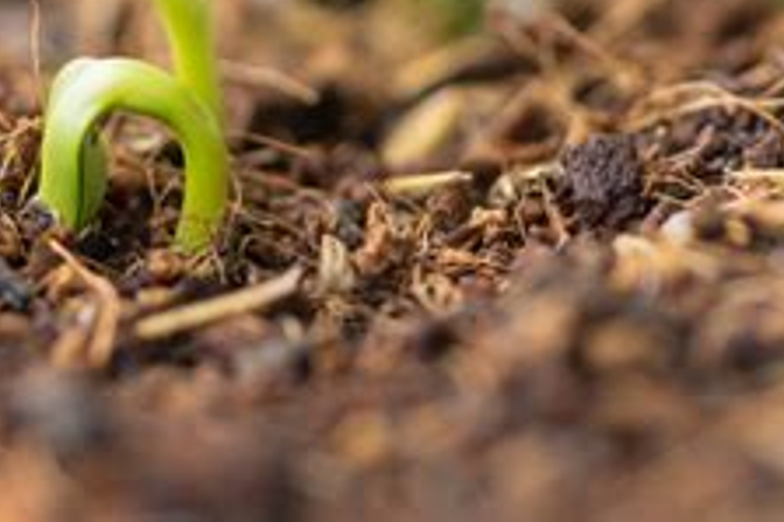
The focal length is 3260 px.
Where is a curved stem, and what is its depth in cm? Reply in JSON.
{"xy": [141, 99], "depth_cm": 19.7}
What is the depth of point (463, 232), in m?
0.203
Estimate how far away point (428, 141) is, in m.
0.226
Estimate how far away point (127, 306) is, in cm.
18.9
